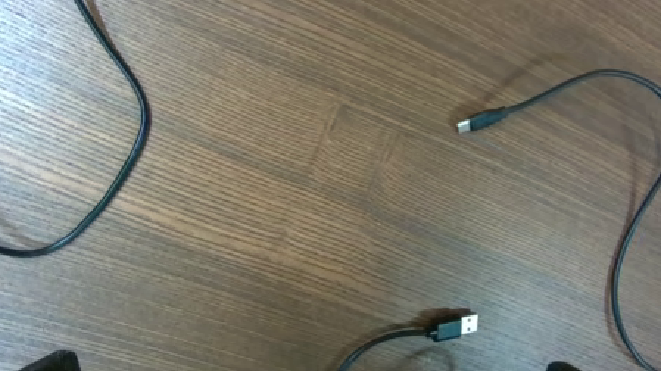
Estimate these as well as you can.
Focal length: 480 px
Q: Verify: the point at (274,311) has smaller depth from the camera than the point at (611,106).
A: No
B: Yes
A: B
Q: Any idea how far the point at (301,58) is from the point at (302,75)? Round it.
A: 1 centimeter
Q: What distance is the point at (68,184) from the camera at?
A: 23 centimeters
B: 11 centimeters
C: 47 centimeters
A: A
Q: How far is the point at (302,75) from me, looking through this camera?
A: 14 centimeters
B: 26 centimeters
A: B
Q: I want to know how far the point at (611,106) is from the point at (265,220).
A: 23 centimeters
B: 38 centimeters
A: A
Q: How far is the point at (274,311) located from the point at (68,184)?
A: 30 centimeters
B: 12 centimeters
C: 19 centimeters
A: B
